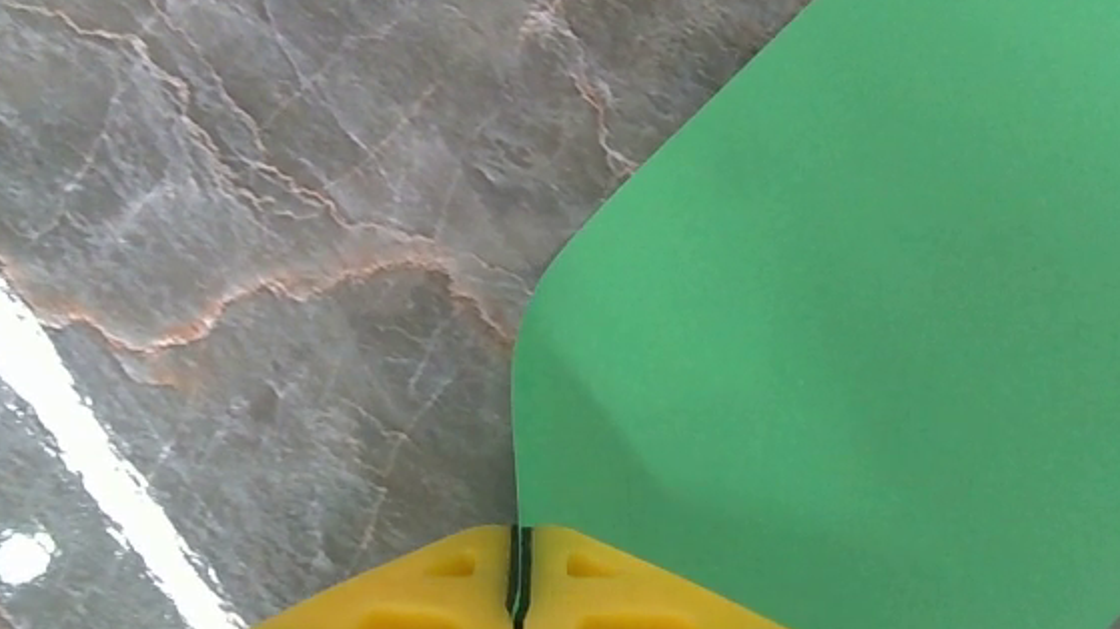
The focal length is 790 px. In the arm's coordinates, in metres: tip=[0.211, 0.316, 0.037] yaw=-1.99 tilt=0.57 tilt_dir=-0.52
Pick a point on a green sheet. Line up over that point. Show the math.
Green sheet: pixel (836, 369)
Going straight down, the gripper lands at: (519, 527)
Error right in the picture: about 0.049 m
Error up in the picture: about 0.024 m
Picture right, in the arm's axes = (cos(yaw), sin(yaw)) = (cos(-1.99), sin(-1.99)) = (-0.407, -0.913)
Picture up, in the arm's axes = (-sin(yaw), cos(yaw)) = (0.913, -0.407)
Move = error right * picture right + error up * picture up = 0.049 * (-0.407, -0.913) + 0.024 * (0.913, -0.407) = (0.002, -0.055) m
Goal = tip + move = (0.211, 0.316) + (0.002, -0.055) = (0.213, 0.261) m
Length of the move = sqrt(0.002^2 + (-0.055)^2) = 0.055 m
Already lined up (within 0.02 m)? 0.055 >= 0.02, so no
